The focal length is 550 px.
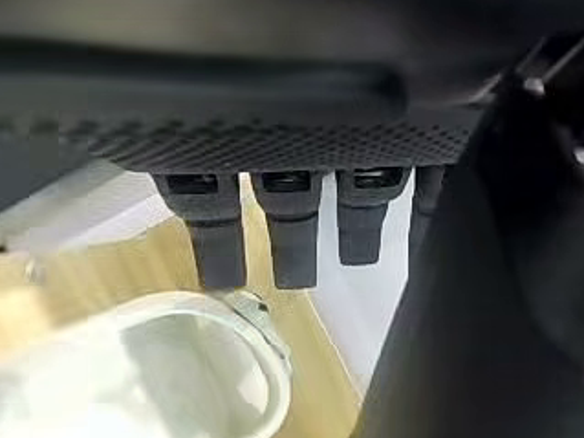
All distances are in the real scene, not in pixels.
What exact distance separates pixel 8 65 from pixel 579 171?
5.9 cm

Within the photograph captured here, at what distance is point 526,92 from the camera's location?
0.06 meters

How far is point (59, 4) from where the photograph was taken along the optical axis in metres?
0.05

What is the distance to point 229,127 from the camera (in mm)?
78

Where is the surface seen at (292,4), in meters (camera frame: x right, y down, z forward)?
(0.000, -0.020, 0.051)

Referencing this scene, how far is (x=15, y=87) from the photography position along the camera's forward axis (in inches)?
2.52

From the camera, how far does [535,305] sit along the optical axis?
2.17 inches

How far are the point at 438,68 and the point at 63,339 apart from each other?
0.621 feet

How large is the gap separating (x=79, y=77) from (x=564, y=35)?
51mm

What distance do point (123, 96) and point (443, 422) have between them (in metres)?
0.05

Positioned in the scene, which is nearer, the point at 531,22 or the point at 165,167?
the point at 531,22

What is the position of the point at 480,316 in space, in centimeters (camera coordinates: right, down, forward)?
(2.1, 1.1, 6.0)

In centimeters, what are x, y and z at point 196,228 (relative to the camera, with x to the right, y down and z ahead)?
(-2.5, 0.2, 14.9)

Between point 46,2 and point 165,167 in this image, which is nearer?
point 46,2

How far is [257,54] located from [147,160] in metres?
0.04

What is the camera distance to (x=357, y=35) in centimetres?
5.4

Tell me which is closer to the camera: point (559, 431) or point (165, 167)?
point (559, 431)

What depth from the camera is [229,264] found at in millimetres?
159

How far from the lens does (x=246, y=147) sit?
0.285ft

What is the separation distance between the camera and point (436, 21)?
5.1cm

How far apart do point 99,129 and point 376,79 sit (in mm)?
37
